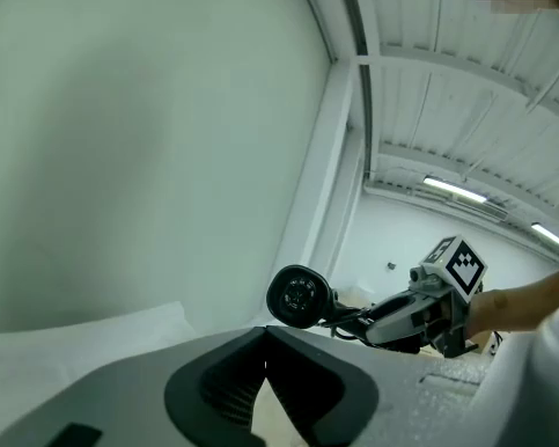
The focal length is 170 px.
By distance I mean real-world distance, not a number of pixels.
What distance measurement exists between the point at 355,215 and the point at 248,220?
386.9 centimetres

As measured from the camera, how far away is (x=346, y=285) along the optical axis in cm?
390.8

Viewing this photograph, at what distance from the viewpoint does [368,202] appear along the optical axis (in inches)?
159.17

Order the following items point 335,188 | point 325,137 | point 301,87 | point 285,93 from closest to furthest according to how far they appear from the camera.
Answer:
point 285,93
point 301,87
point 325,137
point 335,188

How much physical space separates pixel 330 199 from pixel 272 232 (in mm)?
1336

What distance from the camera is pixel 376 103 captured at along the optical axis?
172.1cm

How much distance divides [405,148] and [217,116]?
10.574ft

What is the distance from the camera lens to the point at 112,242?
314mm

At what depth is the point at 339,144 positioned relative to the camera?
1.280 metres

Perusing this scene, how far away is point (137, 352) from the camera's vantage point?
9.00 inches

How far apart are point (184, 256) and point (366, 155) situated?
339.9cm

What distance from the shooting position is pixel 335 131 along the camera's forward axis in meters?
1.173

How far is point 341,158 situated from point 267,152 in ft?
5.542

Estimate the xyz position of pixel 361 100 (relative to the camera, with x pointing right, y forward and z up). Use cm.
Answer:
(92.4, 167.8, 138.3)

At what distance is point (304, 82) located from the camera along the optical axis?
0.956 m

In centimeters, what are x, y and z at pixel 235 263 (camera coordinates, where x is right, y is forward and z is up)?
(-20.5, 78.6, -18.7)

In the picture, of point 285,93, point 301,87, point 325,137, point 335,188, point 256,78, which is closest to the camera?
point 256,78

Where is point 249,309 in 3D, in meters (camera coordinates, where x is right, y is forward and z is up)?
(-0.188, 1.020, -0.549)

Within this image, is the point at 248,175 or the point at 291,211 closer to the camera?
the point at 248,175

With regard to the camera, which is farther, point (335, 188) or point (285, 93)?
point (335, 188)

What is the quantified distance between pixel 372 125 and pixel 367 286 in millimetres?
3327

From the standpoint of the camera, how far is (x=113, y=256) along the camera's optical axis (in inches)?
12.57

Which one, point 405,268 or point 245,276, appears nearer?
point 245,276
